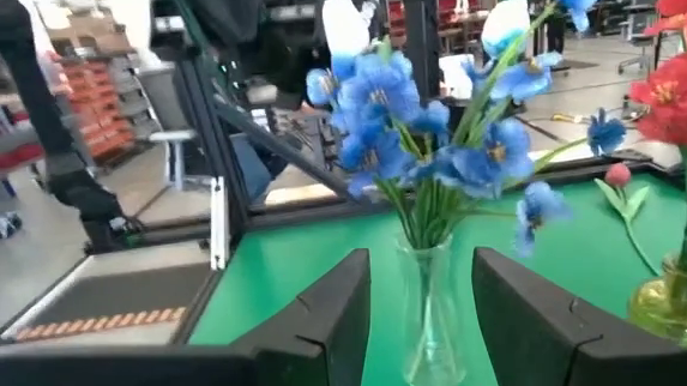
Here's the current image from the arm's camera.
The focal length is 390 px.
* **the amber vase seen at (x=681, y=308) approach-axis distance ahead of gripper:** 12 cm.
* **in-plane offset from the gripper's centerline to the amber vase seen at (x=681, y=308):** Right by 19 cm / down by 10 cm.
